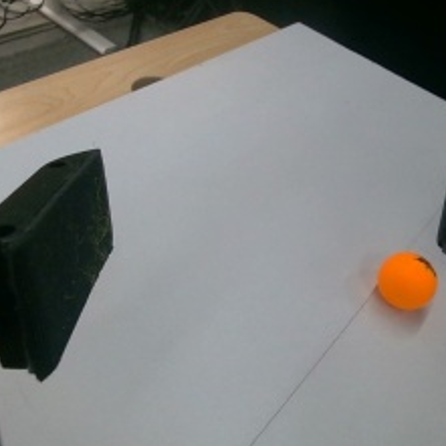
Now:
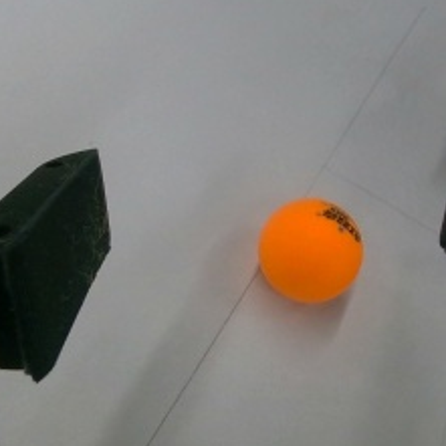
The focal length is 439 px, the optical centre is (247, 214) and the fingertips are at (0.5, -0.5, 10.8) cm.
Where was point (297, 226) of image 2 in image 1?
[401, 264]
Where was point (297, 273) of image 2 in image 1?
[401, 287]
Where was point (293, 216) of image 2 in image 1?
[399, 260]
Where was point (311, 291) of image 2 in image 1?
[407, 301]
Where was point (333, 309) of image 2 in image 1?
[419, 315]
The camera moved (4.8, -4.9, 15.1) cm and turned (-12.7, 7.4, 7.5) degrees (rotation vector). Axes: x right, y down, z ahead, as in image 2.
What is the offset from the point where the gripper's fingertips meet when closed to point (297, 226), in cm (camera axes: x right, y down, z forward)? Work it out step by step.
Match in image 1: (401, 264)
Lens distortion: small
Without the rotation = (401, 264) rotated by (12.7, -7.4, -7.5) degrees = (339, 150)
Parallax in y = 150 - 226 = -76 px
Pixels from centre = 150 - 214 = -64 px
Depth = (focal length * move down - pixels from centre * move ahead) / parallax = (439 * (-4.9) - (-64) * 15.1) / (-76) = (-2151.1 - (-966.4)) / (-76) = -1184.7 / (-76) = 15.6 cm
Right of the camera = (x - centre x) * depth / focal length = (297 - 247) * 15.6 / 439 = 1.8 cm
Down from the camera = (y - centre y) * depth / focal length = (226 - 214) * 15.6 / 439 = 0.4 cm
From the fingertips = (right, down, depth) - fingertips = (1.8, 0.4, 15.6) - (0.5, -0.5, 10.8) = (1.3, 0.9, 4.8) cm
Between the fingers? no
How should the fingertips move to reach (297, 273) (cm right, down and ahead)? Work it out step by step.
Match in image 1: (401, 287)
Lens distortion: small
Without the rotation = (401, 287) rotated by (12.7, -7.4, -7.5) degrees = (340, 172)
Parallax in y = 172 - 273 = -101 px
Pixels from centre = 172 - 214 = -42 px
Depth = (focal length * move down - pixels from centre * move ahead) / parallax = (439 * (-4.9) - (-42) * 15.1) / (-101) = (-2151.1 - (-634.2)) / (-101) = -1516.9 / (-101) = 15.0 cm
Right of the camera = (x - centre x) * depth / focal length = (297 - 247) * 15.0 / 439 = 1.7 cm
Down from the camera = (y - centre y) * depth / focal length = (273 - 214) * 15.0 / 439 = 2.0 cm
From the fingertips = (right, down, depth) - fingertips = (1.7, 2.0, 15.0) - (0.5, -0.5, 10.8) = (1.2, 2.5, 4.2) cm
Between the fingers? no
